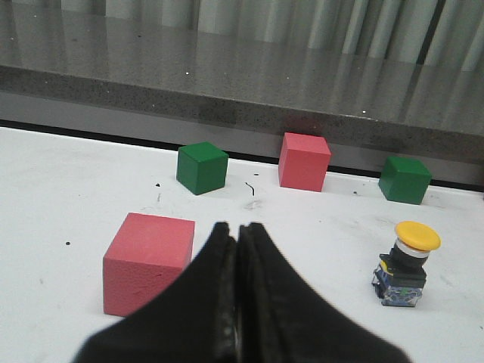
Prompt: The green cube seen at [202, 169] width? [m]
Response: Close to 0.064 meters.

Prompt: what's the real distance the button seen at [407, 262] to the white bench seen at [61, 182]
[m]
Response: Somewhere around 0.397 meters.

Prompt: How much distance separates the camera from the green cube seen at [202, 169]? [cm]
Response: The camera is 46.1 centimeters from the green cube seen at [202, 169].

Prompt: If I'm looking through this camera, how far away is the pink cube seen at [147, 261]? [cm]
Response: 27.2 centimeters or so.

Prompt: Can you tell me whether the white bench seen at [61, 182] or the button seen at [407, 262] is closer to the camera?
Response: The button is closer.

